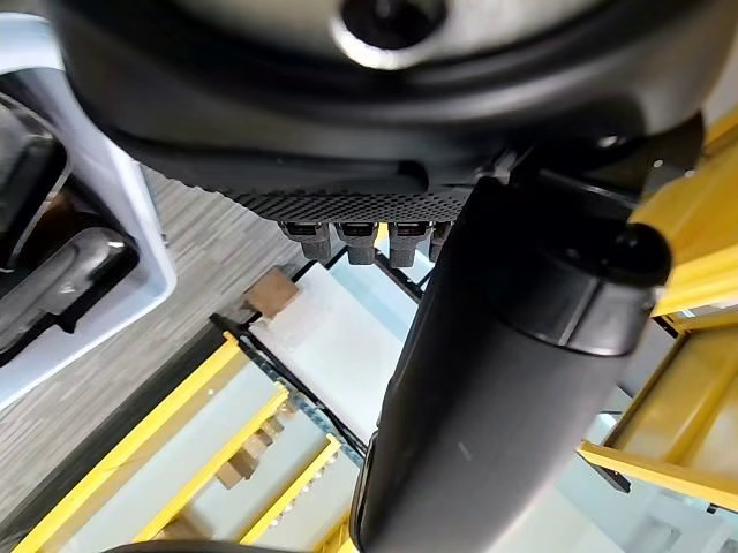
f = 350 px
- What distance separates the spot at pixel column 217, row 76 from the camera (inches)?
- It's about 1.8 inches away.
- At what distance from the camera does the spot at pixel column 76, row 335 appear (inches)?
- Around 20.1 inches.
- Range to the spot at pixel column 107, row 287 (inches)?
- 20.4 inches, roughly.
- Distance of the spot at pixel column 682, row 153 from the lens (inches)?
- 1.9 inches.
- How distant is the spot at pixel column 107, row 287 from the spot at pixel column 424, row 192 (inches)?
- Approximately 24.5 inches.
